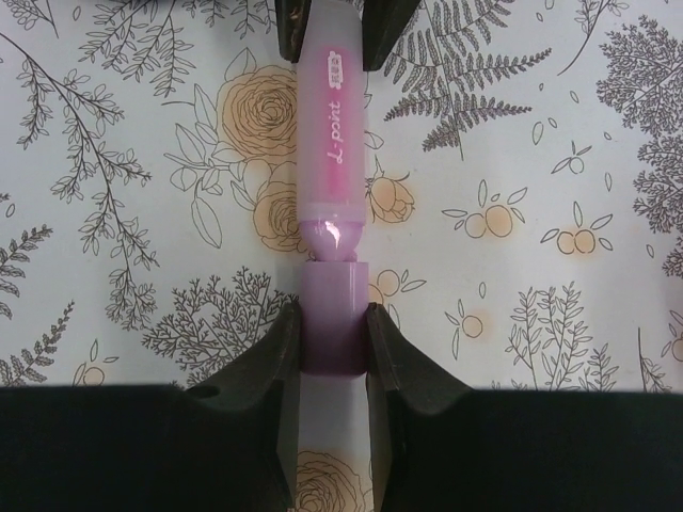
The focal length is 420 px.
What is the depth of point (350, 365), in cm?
13.7
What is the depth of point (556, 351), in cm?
16.2
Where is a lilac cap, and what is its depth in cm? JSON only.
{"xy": [333, 309], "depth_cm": 13.7}
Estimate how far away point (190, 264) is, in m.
0.154
